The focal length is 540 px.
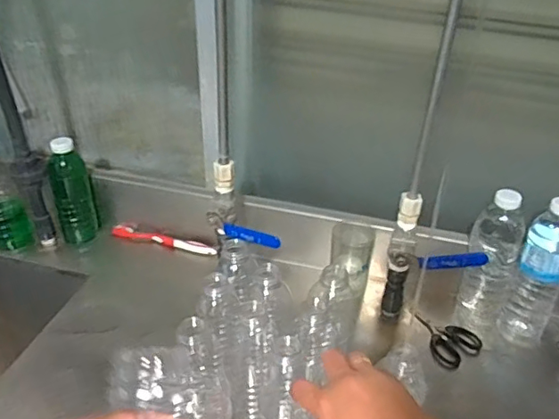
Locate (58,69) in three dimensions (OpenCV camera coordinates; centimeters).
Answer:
(-39.0, -24.8, 97.3)

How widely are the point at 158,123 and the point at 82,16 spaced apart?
0.209 m

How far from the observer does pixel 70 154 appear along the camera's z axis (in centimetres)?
84.5

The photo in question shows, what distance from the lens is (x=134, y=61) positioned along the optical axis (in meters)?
0.917

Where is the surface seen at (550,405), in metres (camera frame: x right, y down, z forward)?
(0.352, 0.254, 0.686)

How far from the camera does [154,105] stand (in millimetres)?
950

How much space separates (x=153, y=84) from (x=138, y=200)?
200 mm

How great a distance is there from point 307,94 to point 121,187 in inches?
14.68

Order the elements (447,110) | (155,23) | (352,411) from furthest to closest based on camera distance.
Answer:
1. (447,110)
2. (155,23)
3. (352,411)

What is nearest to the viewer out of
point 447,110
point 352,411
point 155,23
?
point 352,411

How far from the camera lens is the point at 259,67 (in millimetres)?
870

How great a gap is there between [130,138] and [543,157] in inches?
29.68

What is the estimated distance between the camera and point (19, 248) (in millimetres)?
898

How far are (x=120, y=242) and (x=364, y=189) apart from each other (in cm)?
45.1

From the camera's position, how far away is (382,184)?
101.4cm

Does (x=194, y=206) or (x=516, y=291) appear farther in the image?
(x=194, y=206)

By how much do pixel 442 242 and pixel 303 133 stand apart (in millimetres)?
381

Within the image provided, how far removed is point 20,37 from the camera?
0.957 meters

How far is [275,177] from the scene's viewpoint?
940mm

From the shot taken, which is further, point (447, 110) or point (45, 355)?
point (447, 110)

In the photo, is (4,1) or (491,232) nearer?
(491,232)

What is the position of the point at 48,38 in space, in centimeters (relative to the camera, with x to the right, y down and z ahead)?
(-39.6, -29.4, 94.6)

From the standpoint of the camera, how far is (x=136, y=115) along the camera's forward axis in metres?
0.969
